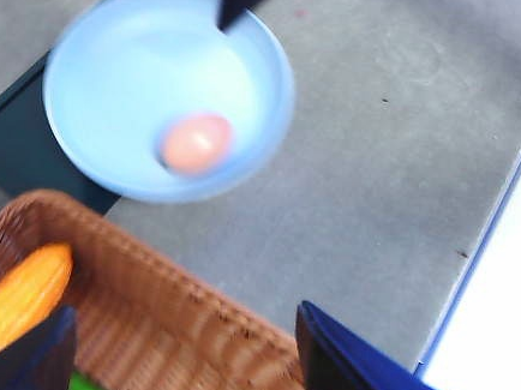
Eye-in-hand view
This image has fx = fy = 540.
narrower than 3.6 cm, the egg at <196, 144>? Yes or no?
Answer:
No.
